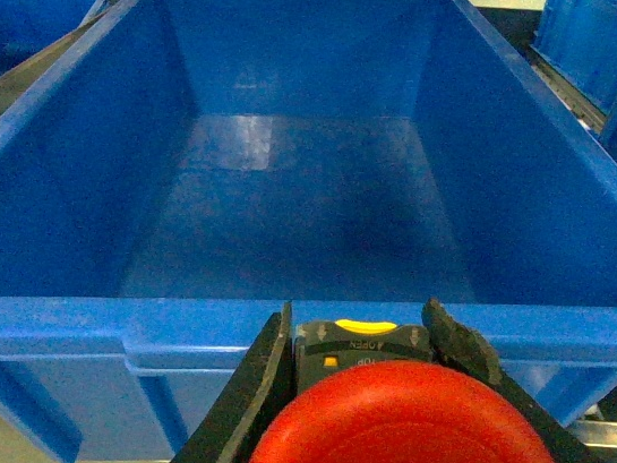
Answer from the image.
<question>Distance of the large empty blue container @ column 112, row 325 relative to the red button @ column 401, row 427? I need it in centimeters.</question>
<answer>Approximately 12.6 centimeters.</answer>
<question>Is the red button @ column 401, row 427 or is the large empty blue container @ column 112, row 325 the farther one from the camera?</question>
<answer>The large empty blue container.</answer>
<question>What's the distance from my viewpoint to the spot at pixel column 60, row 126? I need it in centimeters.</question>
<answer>Approximately 30.6 centimeters.</answer>
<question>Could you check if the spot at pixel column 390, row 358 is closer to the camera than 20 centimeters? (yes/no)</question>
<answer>Yes.</answer>
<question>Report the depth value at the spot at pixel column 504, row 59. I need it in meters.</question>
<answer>Approximately 0.357 meters.</answer>
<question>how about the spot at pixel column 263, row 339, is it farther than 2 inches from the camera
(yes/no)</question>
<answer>Yes.</answer>
